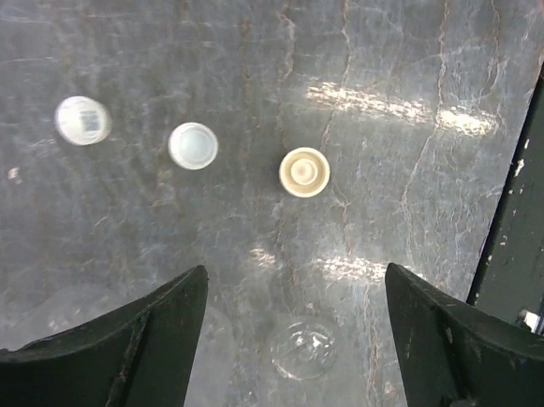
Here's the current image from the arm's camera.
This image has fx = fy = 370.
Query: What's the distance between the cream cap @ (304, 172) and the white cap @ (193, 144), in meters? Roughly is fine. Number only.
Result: 0.08
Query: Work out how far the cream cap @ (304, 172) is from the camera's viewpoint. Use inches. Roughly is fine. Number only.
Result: 10
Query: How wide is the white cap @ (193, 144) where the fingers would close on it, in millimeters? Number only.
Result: 32
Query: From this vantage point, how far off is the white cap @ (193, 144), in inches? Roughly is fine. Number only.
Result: 10
